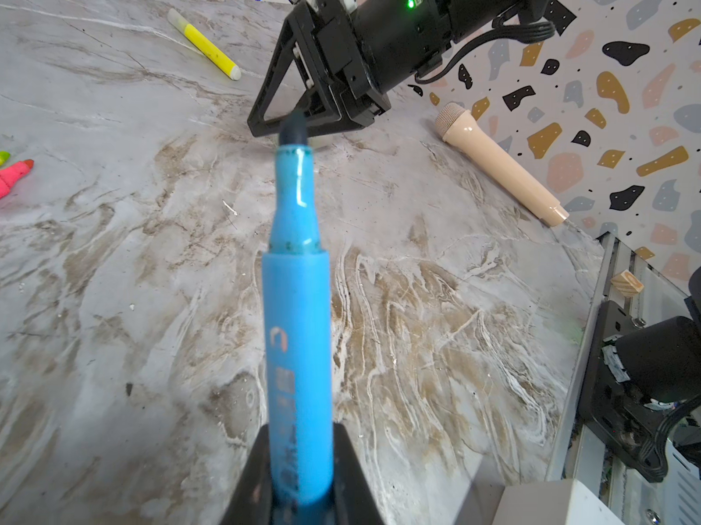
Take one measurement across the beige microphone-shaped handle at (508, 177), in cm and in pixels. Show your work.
Actual size ≈ 23.2 cm
Edge pixels: (442, 111), (556, 226)
Size in the image = √((556 − 442)² + (226 − 111)²) = 162 px
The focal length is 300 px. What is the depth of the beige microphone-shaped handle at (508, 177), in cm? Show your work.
Distance from the camera = focal length × actual size / size in the image = 300 × 23.2 / 162 = 43.0 cm
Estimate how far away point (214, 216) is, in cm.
24.7
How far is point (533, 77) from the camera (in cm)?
49.8
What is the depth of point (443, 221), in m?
0.36
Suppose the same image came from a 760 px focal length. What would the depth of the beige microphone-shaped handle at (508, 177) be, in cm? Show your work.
Distance from the camera = focal length × actual size / size in the image = 760 × 23.2 / 162 = 108.8 cm
